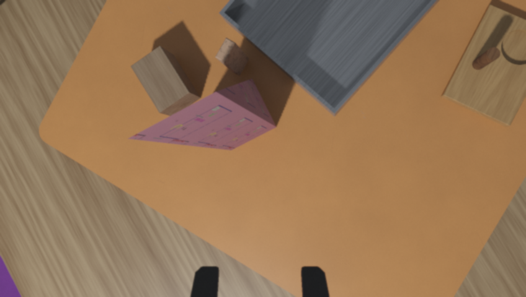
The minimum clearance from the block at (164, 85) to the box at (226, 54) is 3.5 cm.
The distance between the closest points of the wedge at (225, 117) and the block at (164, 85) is 0.7 cm.
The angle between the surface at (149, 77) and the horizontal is 0 deg.
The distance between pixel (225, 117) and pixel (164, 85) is 14.2 cm.
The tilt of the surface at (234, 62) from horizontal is 90 deg.
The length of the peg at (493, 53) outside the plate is 3.8 cm.
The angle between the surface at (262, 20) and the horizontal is 0 deg.
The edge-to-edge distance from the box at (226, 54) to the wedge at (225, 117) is 0.7 cm.
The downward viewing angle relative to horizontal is 81 deg.
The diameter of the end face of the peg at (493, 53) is 0.9 cm.
